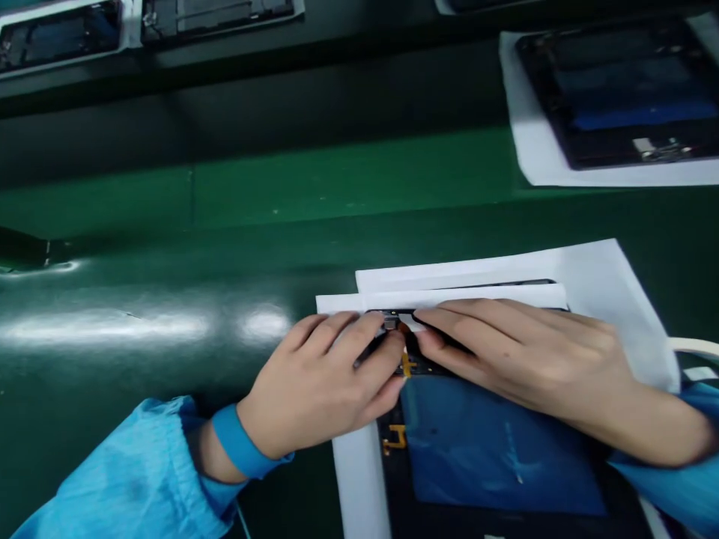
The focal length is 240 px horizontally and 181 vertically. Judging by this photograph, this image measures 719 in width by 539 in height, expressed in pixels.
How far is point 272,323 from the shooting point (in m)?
0.22

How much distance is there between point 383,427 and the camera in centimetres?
20.1

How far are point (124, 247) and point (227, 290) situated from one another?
14.1 cm

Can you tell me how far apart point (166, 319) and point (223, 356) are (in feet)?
0.25

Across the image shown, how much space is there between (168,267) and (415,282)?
24.7 centimetres

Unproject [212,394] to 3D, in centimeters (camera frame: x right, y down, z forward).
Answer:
(-12.8, 15.2, 18.7)

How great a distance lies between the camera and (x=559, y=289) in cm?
26.9

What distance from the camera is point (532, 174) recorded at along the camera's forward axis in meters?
0.31

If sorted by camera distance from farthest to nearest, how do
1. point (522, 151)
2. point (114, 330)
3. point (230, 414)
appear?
1. point (522, 151)
2. point (114, 330)
3. point (230, 414)

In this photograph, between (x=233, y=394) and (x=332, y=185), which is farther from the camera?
(x=332, y=185)

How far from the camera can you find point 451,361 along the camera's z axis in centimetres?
20.1

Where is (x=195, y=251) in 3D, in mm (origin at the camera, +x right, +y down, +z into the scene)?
(-169, -27, 219)

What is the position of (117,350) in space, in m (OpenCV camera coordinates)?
(-0.233, 0.109, 0.175)

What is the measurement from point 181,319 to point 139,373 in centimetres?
7.8

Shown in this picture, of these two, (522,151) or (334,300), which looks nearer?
(334,300)

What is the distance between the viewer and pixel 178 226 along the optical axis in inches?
8.83

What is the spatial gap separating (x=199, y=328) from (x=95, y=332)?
11.6cm

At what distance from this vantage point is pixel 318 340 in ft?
0.59

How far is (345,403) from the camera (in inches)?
6.28

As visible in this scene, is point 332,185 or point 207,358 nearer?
point 207,358

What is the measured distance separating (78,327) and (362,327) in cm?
28.8

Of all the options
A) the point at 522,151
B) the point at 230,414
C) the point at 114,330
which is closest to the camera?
the point at 230,414

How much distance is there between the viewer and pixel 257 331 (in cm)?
21.0
